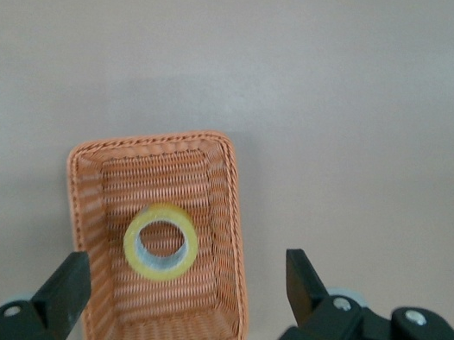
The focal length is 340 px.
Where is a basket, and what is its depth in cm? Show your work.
Position in the image: (118, 176)
Edges: (75, 246), (240, 233)
Size in the image = √((240 - 75)² + (246 - 233)²) = 166 px
True size ≈ 24.4 cm
Distance = focal length · true size / size in the image = 340 · 24.4 / 166 = 50.0 cm
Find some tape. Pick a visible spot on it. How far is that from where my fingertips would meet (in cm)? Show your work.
Where the fingertips would meet: pixel (188, 255), depth ≈ 16.4 cm
Tape: pixel (159, 268), depth ≈ 51.9 cm
Forward = object depth - fingertip depth = 51.9 - 16.4 = 35.5 cm
Right of the fingertips ≈ -6.8 cm
Down from the fingertips ≈ 15.0 cm
Distance = √(forward² + right² + down²) = √(35.5² + (-6.8)² + 15.0²) = 39.1 cm
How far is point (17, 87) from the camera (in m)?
0.522
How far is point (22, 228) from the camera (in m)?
0.530
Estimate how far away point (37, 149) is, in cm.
52.9
